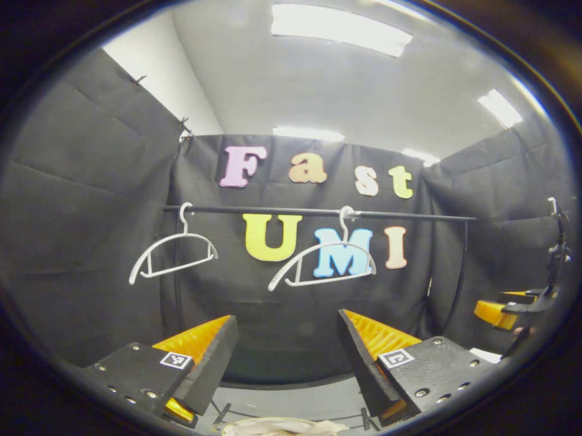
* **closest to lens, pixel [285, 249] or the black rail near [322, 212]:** black rail near [322, 212]
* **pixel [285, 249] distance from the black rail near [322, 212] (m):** 0.60
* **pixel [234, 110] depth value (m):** 2.37
